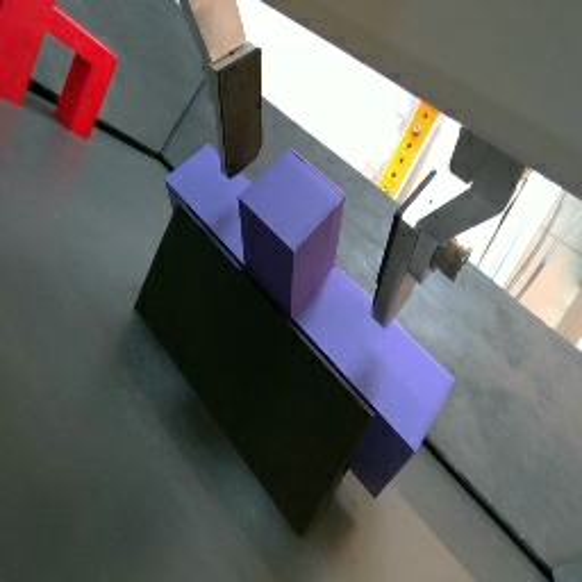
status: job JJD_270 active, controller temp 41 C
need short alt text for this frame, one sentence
Robot gripper fingers hovering over a purple block with a raised post.

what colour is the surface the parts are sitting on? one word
Grey

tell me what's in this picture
Two gripper fingers are poised around the upright post of a purple blocky part that has a black panel in front of it, with a red part off in the corner.

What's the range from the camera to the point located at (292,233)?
13.0 cm.

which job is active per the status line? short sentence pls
The active job is JJD_270.

